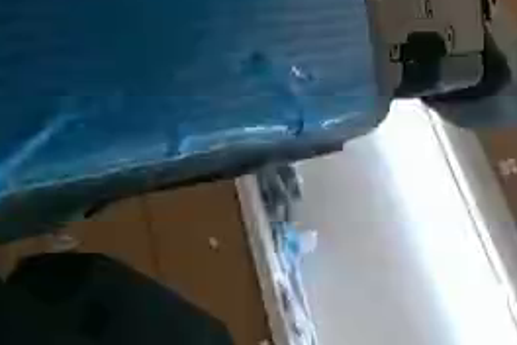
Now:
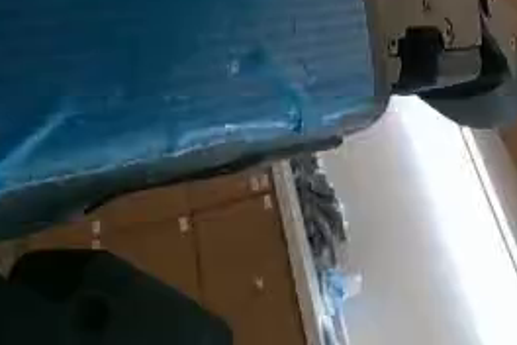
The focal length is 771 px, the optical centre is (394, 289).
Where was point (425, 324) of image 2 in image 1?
[384, 279]
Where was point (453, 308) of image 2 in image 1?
[411, 262]
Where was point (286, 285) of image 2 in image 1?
[241, 244]
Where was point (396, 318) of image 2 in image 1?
[354, 274]
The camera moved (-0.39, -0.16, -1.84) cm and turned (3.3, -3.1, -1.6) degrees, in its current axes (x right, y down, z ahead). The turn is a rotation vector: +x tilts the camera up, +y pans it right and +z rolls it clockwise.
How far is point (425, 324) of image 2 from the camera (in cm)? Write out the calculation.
Same point in image 1: (384, 279)
Lens distortion: small
Without the rotation = (384, 279) rotated by (-3.3, 3.1, 1.6) degrees = (425, 324)
Parallax in x = 425 - 425 = 0 px, too small to triangulate
Depth by eye ~ 241.1 cm
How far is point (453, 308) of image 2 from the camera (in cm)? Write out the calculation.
Same point in image 1: (411, 262)
Lens distortion: small
Without the rotation = (411, 262) rotated by (-3.3, 3.1, 1.6) degrees = (453, 307)
Parallax in y = 307 - 308 = -1 px, too small to triangulate
Depth by eye ~ 242.4 cm
